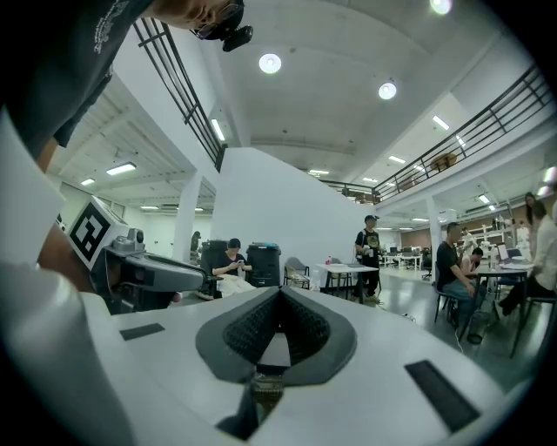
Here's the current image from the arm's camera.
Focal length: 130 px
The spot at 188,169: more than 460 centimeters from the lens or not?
nope
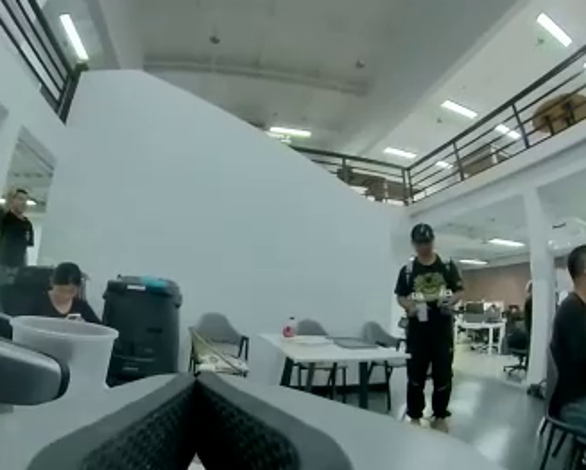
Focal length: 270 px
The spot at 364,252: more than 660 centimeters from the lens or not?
nope
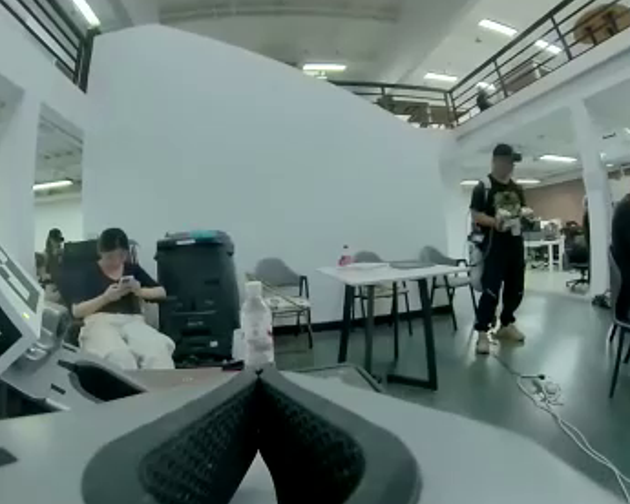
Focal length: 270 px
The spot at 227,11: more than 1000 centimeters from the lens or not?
nope
